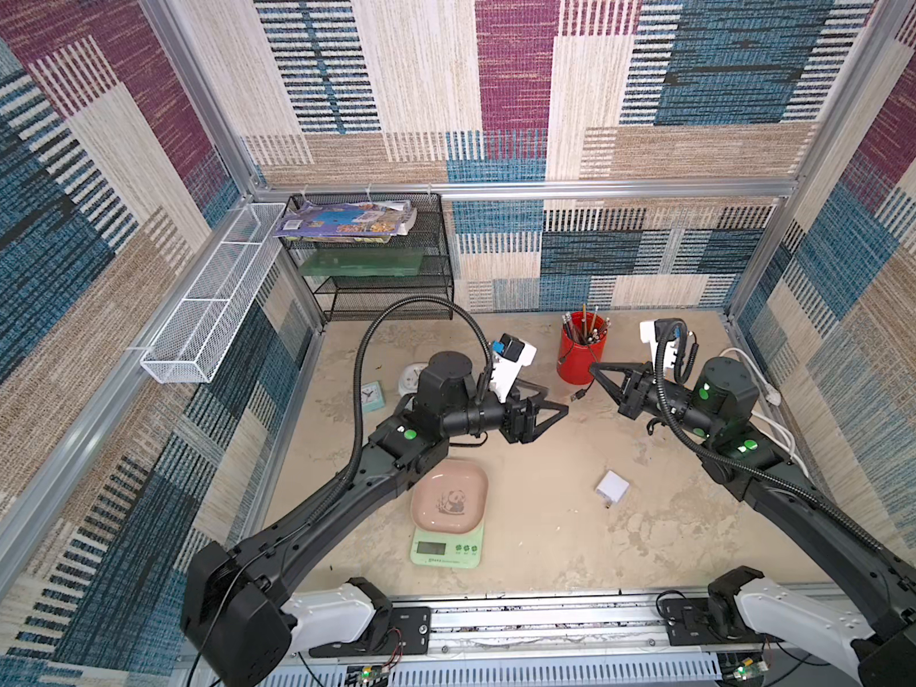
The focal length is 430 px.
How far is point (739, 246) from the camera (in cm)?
111.3
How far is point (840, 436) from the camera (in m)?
0.884
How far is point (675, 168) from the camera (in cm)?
94.6
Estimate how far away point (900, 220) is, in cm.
73.2
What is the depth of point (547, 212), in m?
1.032
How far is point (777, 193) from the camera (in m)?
0.967
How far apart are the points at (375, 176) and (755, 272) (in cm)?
97.9
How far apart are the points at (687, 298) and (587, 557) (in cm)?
78.1
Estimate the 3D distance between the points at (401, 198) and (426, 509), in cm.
65.3
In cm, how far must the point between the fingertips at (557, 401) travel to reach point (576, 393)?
4.4
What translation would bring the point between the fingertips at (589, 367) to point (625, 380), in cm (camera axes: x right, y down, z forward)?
4.6, 2.0, -3.9
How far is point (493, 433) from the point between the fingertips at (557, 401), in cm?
11.6
